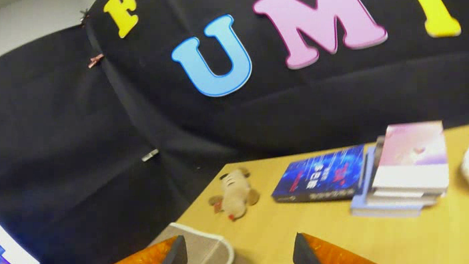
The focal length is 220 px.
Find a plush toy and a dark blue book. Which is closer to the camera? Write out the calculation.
Plush toy: at (239, 196), depth ≈ 70.4 cm
Dark blue book: at (319, 177), depth ≈ 57.9 cm
Comparison: 57.9 < 70.4
Closer: dark blue book
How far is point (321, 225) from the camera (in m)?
0.49
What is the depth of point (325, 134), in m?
0.80
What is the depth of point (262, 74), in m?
0.78
